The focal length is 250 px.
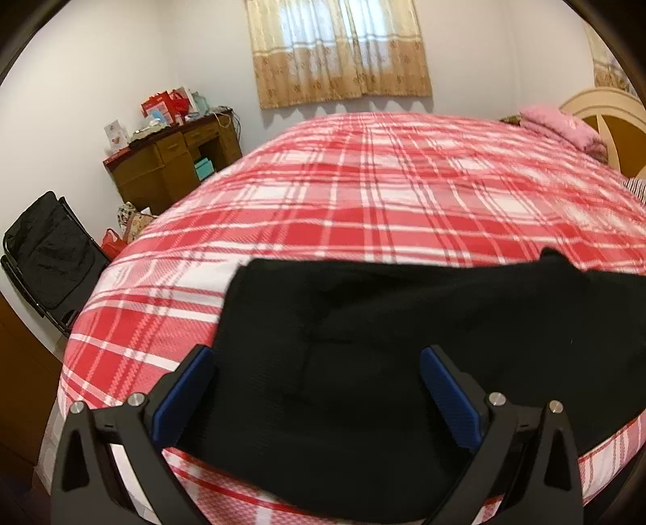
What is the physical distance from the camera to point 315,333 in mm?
129

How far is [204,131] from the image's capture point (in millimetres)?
1618

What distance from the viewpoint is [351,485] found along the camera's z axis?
71 millimetres

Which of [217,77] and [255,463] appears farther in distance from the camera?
[217,77]

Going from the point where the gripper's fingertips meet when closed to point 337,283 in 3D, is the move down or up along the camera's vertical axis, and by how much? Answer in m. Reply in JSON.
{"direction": "up", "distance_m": 0.031}

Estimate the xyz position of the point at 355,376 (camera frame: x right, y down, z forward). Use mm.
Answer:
(20, 49, 113)

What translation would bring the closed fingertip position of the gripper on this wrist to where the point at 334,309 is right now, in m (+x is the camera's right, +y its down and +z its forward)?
(0.011, -0.016, 0.009)

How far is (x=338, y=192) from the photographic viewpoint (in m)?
0.301

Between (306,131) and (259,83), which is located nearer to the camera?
(306,131)

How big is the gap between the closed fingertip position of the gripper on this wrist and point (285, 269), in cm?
4.7

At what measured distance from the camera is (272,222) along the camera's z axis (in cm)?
24.8

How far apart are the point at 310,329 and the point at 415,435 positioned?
0.250 ft

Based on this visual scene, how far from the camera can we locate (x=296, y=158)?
0.421 metres

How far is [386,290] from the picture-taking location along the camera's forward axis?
0.484ft

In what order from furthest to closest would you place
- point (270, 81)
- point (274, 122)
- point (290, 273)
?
1. point (274, 122)
2. point (270, 81)
3. point (290, 273)

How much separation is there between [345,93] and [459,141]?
1.684m

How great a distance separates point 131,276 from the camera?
0.207m

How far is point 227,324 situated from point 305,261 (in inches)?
2.46

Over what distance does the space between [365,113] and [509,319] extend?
1371 millimetres

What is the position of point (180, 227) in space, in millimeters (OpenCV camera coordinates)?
(-170, -62, 275)

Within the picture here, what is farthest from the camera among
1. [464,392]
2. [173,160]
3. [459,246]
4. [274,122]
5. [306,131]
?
[274,122]

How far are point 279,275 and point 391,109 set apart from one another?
7.652 ft

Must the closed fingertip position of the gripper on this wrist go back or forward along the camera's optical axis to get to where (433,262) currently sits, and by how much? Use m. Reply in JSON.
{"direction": "forward", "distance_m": 0.053}

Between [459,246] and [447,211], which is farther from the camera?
[447,211]

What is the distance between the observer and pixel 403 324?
130 mm

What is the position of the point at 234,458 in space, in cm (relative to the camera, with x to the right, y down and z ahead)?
(-3.4, 7.7, 8.0)

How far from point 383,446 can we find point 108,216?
2.084 metres
